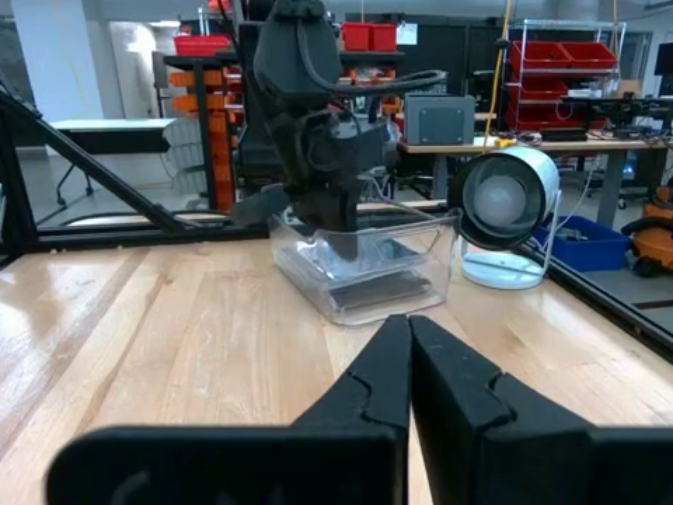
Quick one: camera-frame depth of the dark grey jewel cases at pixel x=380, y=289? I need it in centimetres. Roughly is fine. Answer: 50 cm
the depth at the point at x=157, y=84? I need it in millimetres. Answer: 4309 mm
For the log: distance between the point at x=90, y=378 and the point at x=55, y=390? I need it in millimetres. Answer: 26 mm
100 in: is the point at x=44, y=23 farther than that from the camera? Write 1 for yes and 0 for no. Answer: 1
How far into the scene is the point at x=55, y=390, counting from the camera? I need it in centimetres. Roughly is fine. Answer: 39 cm
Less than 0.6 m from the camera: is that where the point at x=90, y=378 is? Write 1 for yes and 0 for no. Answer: 1
